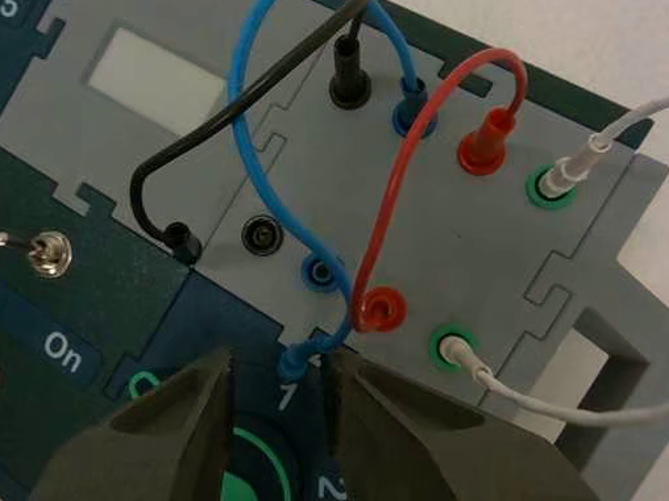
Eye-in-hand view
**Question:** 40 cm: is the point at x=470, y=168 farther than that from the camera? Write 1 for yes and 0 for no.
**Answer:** 0

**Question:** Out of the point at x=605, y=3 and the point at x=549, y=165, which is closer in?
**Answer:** the point at x=549, y=165

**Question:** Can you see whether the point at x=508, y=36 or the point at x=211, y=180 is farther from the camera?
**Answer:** the point at x=508, y=36

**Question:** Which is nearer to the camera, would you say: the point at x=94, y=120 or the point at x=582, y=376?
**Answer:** the point at x=94, y=120

